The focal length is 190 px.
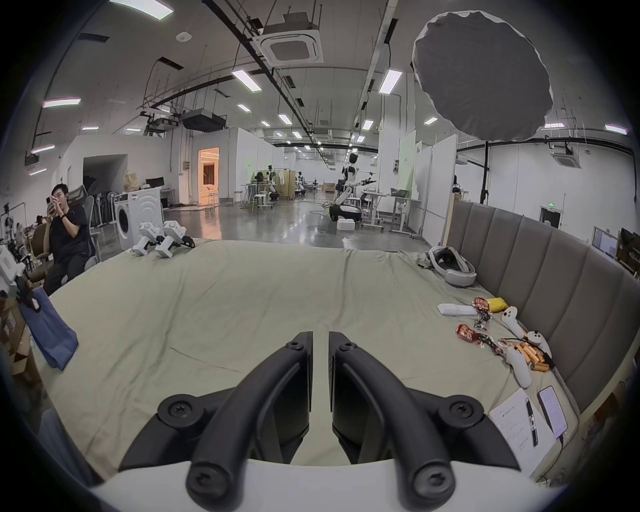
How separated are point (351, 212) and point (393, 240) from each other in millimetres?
1183

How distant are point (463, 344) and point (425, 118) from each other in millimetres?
7487

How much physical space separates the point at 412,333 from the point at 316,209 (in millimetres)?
5266

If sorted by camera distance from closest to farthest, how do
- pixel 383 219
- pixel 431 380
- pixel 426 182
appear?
pixel 431 380
pixel 426 182
pixel 383 219

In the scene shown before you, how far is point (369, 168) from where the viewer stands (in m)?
6.308

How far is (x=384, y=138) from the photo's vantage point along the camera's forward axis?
196.01 inches

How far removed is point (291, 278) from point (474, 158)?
9936 millimetres

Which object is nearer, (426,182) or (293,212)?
(426,182)

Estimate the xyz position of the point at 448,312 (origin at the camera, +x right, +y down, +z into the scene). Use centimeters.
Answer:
(40.0, 17.5, 48.8)

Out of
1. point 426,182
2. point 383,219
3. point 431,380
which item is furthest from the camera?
point 383,219

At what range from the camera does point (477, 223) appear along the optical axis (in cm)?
68.5

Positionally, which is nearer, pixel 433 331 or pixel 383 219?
pixel 433 331

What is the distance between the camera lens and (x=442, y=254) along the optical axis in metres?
0.821

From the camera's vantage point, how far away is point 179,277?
59.7cm

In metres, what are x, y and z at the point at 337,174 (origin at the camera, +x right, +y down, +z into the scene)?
(0.636, -2.962, 6.436)

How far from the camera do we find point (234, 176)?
20.171 ft

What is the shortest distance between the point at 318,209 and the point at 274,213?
1.313 meters

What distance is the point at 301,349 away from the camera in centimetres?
8.6

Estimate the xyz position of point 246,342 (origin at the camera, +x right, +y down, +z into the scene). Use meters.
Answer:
(-0.165, 0.193, 0.376)

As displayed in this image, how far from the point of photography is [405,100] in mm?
4323

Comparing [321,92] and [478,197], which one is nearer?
[321,92]

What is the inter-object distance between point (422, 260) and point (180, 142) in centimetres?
836.9

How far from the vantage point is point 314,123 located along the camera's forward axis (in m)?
6.540
